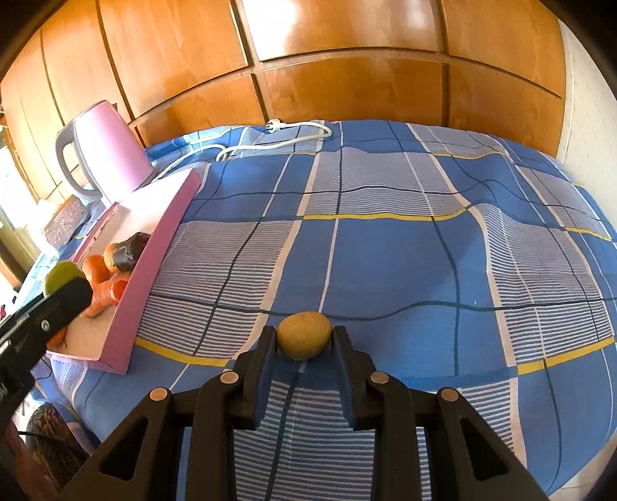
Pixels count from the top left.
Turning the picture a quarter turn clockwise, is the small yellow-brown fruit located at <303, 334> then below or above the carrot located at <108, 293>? below
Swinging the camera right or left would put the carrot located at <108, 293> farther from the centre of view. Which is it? right
